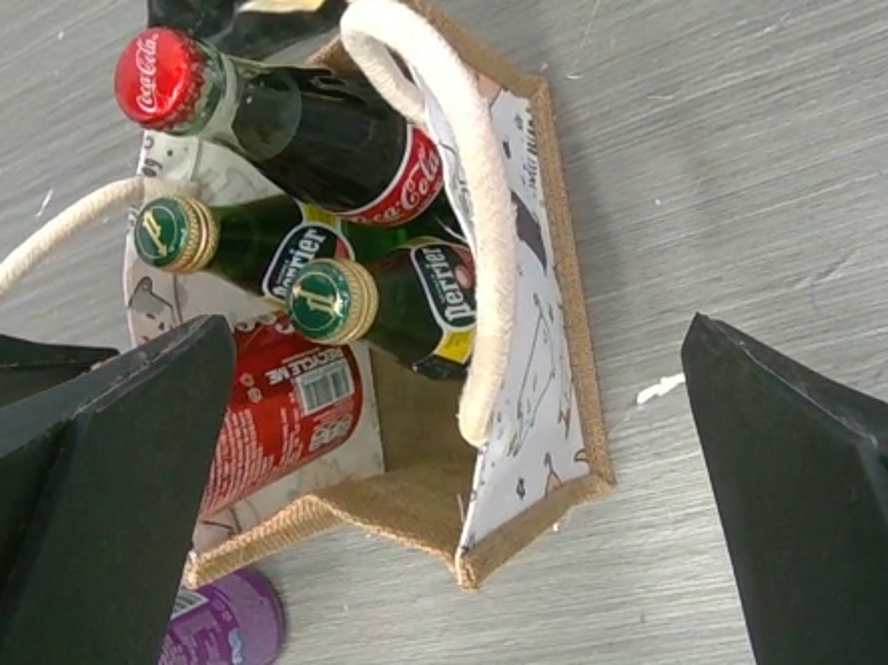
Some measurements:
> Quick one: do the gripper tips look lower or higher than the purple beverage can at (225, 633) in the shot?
higher
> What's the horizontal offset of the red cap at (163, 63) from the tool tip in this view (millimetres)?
left 77
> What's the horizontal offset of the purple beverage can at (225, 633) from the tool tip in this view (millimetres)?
left 126
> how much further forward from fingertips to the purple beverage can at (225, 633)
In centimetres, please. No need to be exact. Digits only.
2
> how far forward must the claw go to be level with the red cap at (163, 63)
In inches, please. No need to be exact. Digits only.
3
